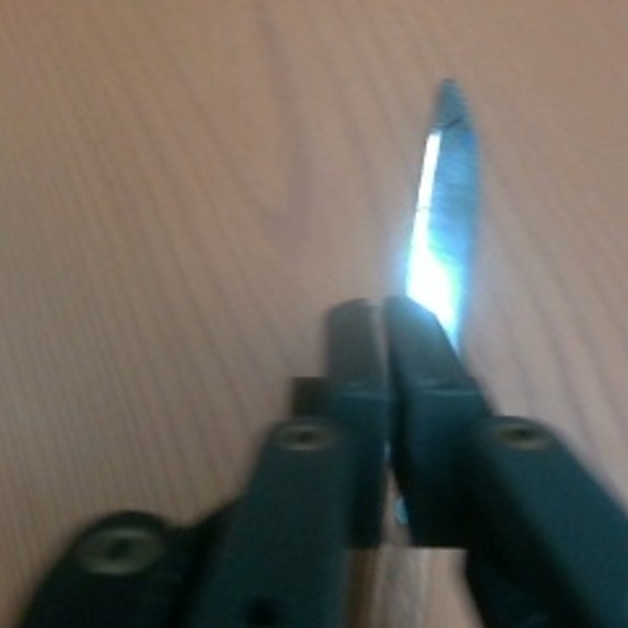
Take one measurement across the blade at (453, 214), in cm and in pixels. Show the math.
True span ≈ 1.6 cm
Opposite edges: (416, 209), (476, 217)
Span in the image = √((476 − 416)² + (217 − 209)²) = 61 px
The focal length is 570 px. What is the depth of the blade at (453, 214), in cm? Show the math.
Distance from the camera = focal length × true span / span in the image = 570 × 1.6 / 61 = 15.0 cm
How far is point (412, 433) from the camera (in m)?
0.08
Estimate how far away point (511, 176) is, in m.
0.15
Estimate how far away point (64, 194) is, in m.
0.16
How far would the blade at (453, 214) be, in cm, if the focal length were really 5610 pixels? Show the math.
Distance from the camera = focal length × true span / span in the image = 5610 × 1.6 / 61 = 147.1 cm
